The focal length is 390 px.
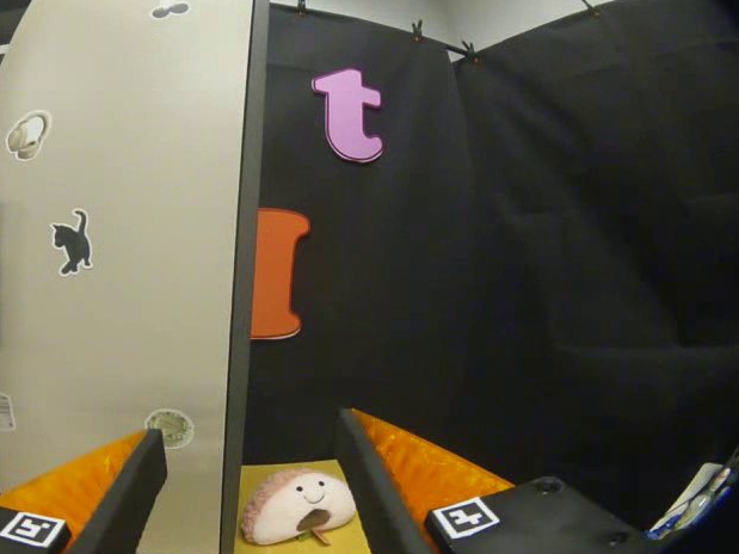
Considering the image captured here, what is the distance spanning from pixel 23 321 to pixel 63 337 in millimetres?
48

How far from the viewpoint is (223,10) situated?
334 mm

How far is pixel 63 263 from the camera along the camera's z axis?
0.892 feet

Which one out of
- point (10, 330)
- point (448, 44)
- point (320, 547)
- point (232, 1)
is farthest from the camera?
point (448, 44)

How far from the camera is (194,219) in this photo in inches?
12.96

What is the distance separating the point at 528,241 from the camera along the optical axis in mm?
995

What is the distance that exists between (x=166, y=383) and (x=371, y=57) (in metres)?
1.171

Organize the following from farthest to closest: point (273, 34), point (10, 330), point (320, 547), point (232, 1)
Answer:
point (273, 34) → point (320, 547) → point (232, 1) → point (10, 330)

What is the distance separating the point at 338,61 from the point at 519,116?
1.861 feet

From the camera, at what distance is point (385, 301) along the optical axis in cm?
103.9

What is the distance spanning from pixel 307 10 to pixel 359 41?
20.3 cm

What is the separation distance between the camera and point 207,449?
13.43 inches

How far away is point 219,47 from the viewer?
33.4 centimetres

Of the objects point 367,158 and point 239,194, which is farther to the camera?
point 367,158

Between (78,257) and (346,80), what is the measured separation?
97.0 cm

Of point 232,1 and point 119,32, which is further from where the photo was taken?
point 232,1

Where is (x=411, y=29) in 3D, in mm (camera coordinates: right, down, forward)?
(259, -1054, 1199)

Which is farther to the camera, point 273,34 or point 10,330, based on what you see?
point 273,34

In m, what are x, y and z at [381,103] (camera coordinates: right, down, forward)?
(0.071, -0.576, 1.042)

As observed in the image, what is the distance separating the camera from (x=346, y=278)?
0.988 meters

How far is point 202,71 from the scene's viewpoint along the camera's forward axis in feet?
1.071

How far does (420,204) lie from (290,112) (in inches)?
18.33

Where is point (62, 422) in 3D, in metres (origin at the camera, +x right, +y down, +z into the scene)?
(-0.297, 0.182, 0.272)
